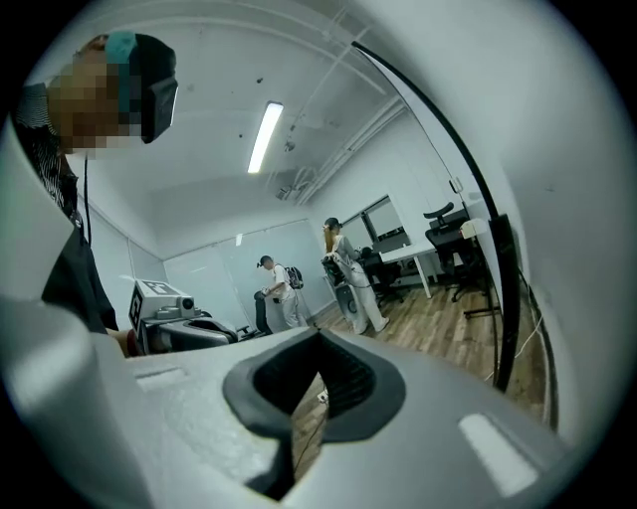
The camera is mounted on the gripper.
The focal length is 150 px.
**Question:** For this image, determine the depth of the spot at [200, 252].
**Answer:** Approx. 2.63 meters

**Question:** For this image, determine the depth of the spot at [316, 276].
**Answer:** Approx. 3.88 meters

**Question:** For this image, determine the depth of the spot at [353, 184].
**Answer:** Approx. 3.16 meters

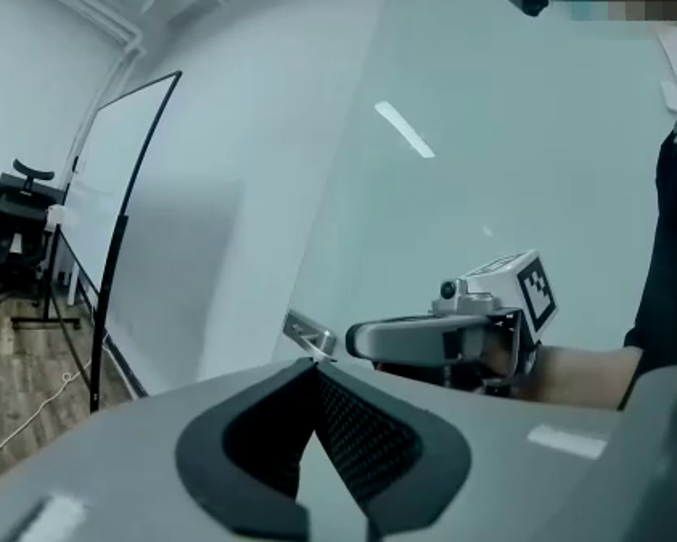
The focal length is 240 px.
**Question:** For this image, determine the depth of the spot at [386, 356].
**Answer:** Approx. 0.17 meters

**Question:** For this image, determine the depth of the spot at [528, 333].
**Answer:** Approx. 0.20 meters

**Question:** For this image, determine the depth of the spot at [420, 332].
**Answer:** Approx. 0.17 meters

